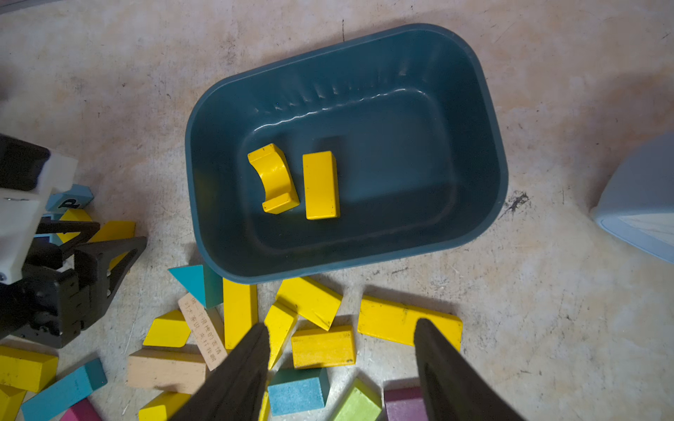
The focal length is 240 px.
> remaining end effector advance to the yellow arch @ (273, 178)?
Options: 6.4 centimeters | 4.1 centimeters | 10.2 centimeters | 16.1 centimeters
16.1 centimeters
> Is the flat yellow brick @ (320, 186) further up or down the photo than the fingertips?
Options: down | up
up
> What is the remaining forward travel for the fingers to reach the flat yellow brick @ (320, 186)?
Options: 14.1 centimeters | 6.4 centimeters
14.1 centimeters
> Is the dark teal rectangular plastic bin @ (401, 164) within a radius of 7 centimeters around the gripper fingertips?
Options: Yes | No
No
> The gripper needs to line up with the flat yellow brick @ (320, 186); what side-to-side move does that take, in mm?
18 millimeters left.
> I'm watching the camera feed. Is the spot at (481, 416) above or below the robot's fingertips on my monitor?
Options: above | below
below
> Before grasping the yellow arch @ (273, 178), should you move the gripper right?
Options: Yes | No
No
